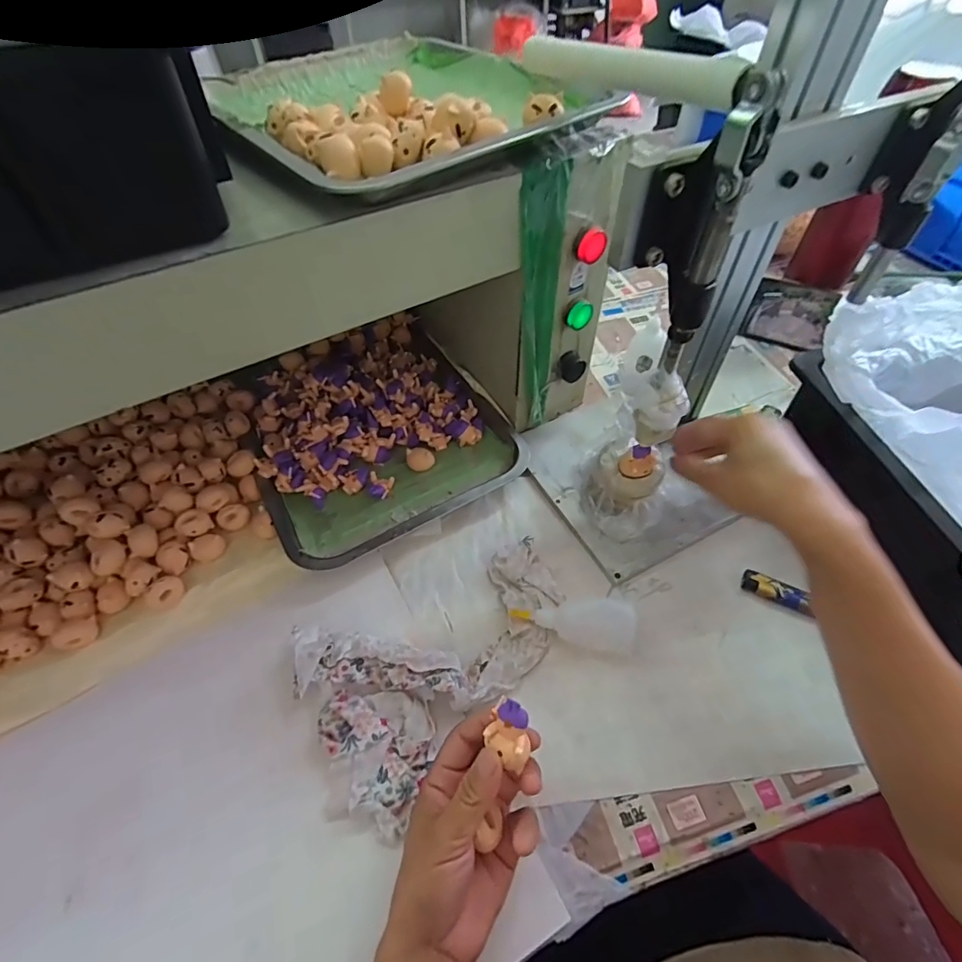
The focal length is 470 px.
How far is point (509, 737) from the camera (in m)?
0.28
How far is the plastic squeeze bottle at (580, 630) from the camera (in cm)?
40.4
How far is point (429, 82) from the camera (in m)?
0.37
